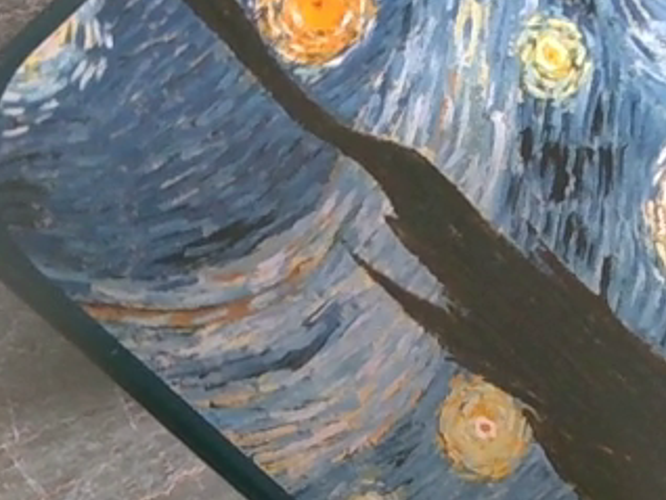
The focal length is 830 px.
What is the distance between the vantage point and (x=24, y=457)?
142 millimetres

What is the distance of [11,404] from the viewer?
0.14m

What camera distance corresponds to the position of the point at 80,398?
0.14 meters

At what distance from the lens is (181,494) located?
0.490 ft

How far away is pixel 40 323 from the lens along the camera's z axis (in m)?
0.14

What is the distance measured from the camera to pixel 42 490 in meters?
0.14

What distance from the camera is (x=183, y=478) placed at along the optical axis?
150mm
